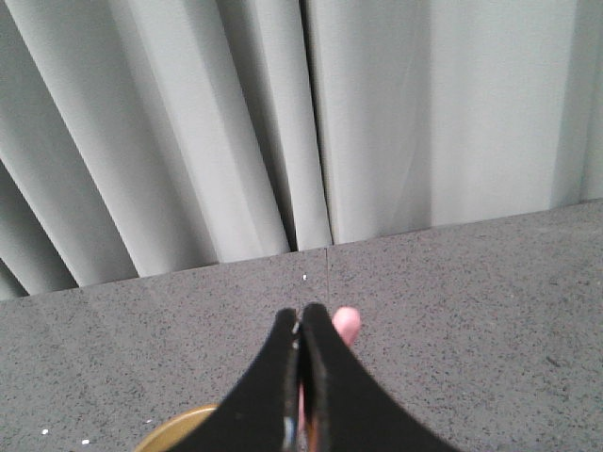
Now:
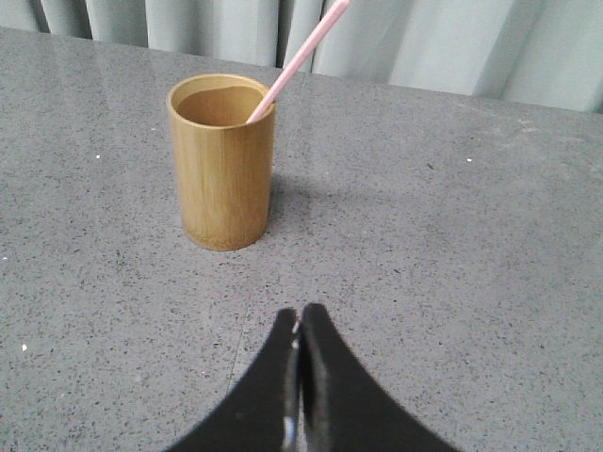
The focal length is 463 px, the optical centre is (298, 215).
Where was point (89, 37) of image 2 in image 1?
[73, 286]
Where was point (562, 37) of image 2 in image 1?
out of view
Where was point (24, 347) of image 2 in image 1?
out of view
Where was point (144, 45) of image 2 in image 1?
[134, 276]
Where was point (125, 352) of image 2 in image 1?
out of view
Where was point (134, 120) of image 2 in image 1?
[123, 412]
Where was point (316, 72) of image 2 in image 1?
[339, 242]
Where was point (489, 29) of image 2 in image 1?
[543, 131]
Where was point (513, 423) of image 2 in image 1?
out of view
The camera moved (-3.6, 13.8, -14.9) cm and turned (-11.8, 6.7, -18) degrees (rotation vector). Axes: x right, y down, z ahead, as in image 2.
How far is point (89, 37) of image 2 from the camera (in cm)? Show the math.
In image 1: (73, 286)
Lens distortion: small
Without the rotation = (73, 286) rotated by (11.8, -6.7, 18) degrees = (4, 106)
Parallax in x = 4 − 89 = -85 px
Pixels from centre = 4 − 298 = -294 px
Depth = (focal length × move right − pixels from centre × move ahead) / parallax = (463 × (-3.6) − (-294) × (-14.9)) / (-85) = (-1666.8 − 4380.6) / (-85) = -6047.4 / (-85) = 71.1 cm
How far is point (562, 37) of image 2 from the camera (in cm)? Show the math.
In image 1: out of view, so can't triangulate
Estimated depth ≈ 63.6 cm
